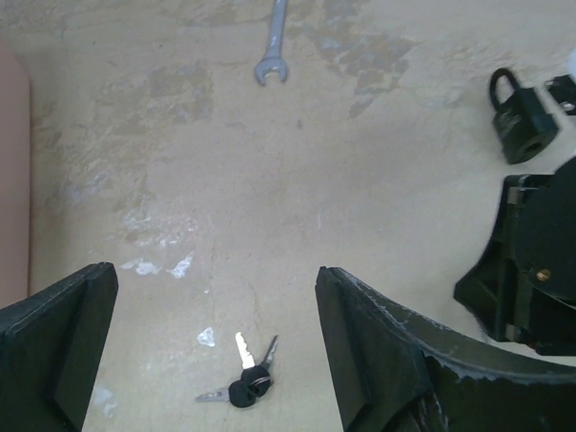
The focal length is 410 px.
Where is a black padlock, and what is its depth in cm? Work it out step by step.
Position in the image: (526, 129)
Endpoints: (493, 124), (540, 101)
Size in the image = sqrt((540 - 493)**2 + (124 - 101)**2) = 52 px
Actual size ~ 4.4 cm
Distance = focal length * actual size / size in the image = 410 * 4.4 / 52 = 34.7 cm
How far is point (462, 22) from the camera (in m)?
0.450
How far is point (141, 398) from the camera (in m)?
0.365
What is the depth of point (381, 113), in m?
0.426
